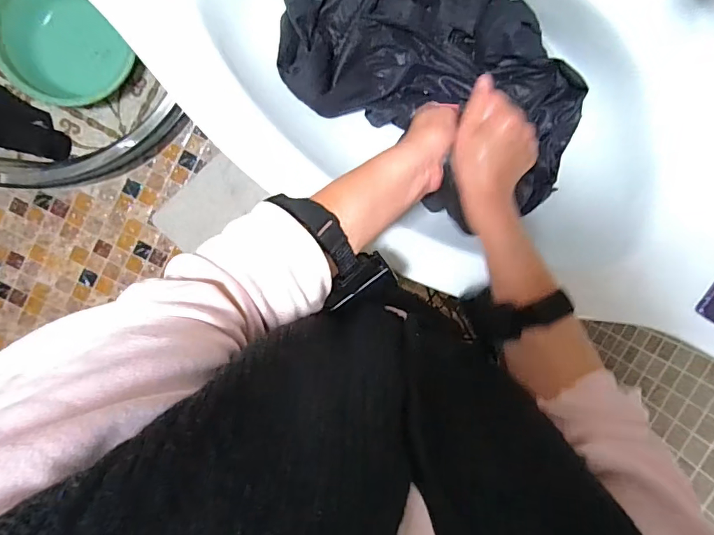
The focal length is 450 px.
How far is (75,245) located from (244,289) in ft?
4.671

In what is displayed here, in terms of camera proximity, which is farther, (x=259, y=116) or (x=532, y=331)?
(x=259, y=116)

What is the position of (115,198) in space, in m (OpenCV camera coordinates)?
(-0.739, -0.216, 1.476)

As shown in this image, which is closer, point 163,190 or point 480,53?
point 480,53

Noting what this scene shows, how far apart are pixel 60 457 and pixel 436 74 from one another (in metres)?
0.578

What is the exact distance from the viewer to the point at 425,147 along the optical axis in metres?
0.403

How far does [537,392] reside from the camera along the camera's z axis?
0.349m

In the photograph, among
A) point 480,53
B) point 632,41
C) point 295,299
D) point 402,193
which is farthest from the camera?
point 480,53

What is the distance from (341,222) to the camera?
37.6 centimetres

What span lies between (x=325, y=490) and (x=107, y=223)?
151.5 centimetres

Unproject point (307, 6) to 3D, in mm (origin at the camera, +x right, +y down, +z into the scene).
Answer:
(-57, -318, 550)

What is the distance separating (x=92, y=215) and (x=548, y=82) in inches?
55.18

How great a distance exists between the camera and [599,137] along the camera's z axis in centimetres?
56.1

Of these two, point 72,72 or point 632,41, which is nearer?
point 632,41

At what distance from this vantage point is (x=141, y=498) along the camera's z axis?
5.93 inches

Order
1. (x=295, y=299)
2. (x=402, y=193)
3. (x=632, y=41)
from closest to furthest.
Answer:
1. (x=295, y=299)
2. (x=402, y=193)
3. (x=632, y=41)

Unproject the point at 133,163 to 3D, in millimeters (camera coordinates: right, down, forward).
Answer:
(-675, -321, 1450)

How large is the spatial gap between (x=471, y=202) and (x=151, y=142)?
1.295 meters

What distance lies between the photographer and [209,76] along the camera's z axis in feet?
1.633

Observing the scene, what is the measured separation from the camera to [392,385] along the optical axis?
297 millimetres

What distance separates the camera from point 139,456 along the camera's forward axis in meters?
0.157

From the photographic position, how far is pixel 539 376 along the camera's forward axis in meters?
0.350

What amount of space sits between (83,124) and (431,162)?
54.96 inches
